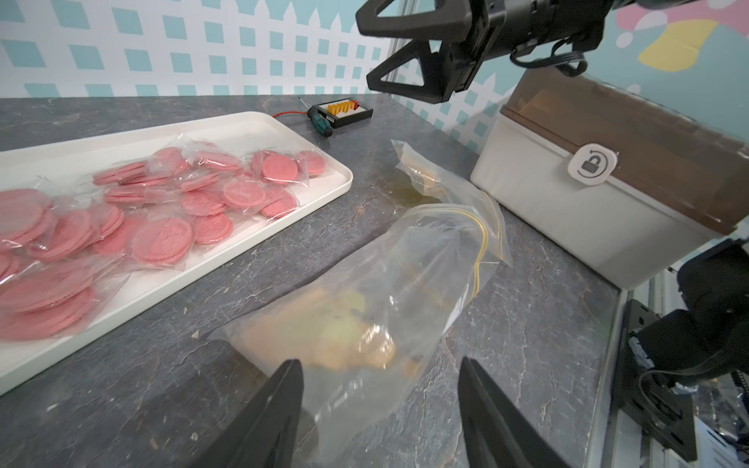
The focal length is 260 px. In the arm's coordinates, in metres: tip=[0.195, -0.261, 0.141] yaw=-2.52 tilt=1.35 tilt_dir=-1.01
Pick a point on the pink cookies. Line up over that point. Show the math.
Pink cookies: at (162, 240)
Going straight down, the gripper lands at: (325, 460)
Gap right in the image ≈ -0.165 m
Gap up in the image ≈ 0.125 m
Image right, in the arm's axes = (cos(yaw), sin(yaw)) = (cos(-2.52), sin(-2.52)) = (-0.813, -0.582)
Image up, in the arm's axes = (-sin(yaw), cos(yaw)) = (0.582, -0.813)
Move = gap right × image right + gap up × image up = -0.165 × (-0.813, -0.582) + 0.125 × (0.582, -0.813) = (0.207, -0.006) m
New position = tip + move = (0.195, -0.261) + (0.207, -0.006) = (0.402, -0.267) m
Length of the move = √(0.207² + (-0.006)²) = 0.207 m
Lined up before moving (within 0.02 m)? 0.207 ≥ 0.02, so no
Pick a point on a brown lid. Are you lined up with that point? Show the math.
Brown lid: at (644, 137)
Going straight down, the gripper lands at: (325, 460)
Gap right in the image ≈ 0.340 m
Gap up in the image ≈ 0.287 m
Image right, in the arm's axes = (cos(yaw), sin(yaw)) = (cos(-2.52), sin(-2.52)) = (-0.813, -0.582)
Image up, in the arm's axes = (-sin(yaw), cos(yaw)) = (0.582, -0.813)
Move = gap right × image right + gap up × image up = 0.340 × (-0.813, -0.582) + 0.287 × (0.582, -0.813) = (-0.109, -0.431) m
New position = tip + move = (0.195, -0.261) + (-0.109, -0.431) = (0.086, -0.692) m
Length of the move = √((-0.109)² + (-0.431)²) = 0.445 m
Lined up (within 0.02 m)? 0.445 ≥ 0.02, so no
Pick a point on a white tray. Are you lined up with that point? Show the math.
White tray: at (122, 142)
Going straight down, the gripper lands at: (325, 460)
Gap right in the image ≈ -0.289 m
Gap up in the image ≈ 0.264 m
Image right, in the arm's axes = (cos(yaw), sin(yaw)) = (cos(-2.52), sin(-2.52)) = (-0.813, -0.582)
Image up, in the arm's axes = (-sin(yaw), cos(yaw)) = (0.582, -0.813)
Move = gap right × image right + gap up × image up = -0.289 × (-0.813, -0.582) + 0.264 × (0.582, -0.813) = (0.389, -0.046) m
New position = tip + move = (0.195, -0.261) + (0.389, -0.046) = (0.584, -0.307) m
Length of the move = √(0.389² + (-0.046)²) = 0.392 m
Lined up (within 0.02 m)? 0.392 ≥ 0.02, so no
